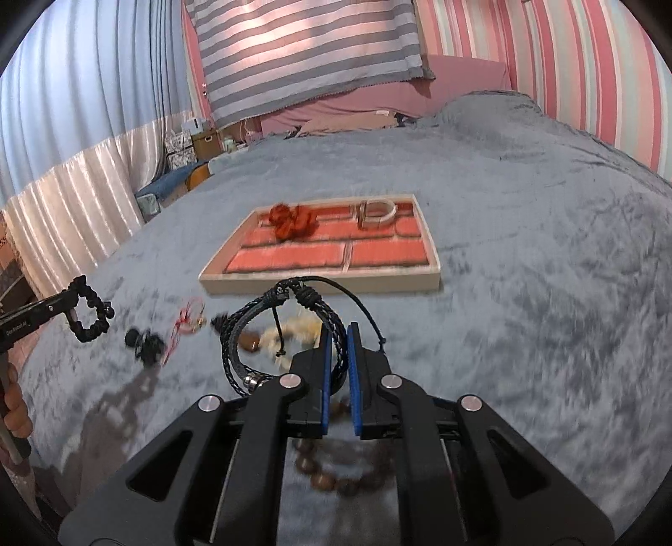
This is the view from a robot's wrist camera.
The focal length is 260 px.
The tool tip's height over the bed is twelve centimetres.
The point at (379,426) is sixteen centimetres above the bed.
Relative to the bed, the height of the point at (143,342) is three centimetres.
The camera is twenty-three centimetres above the bed.
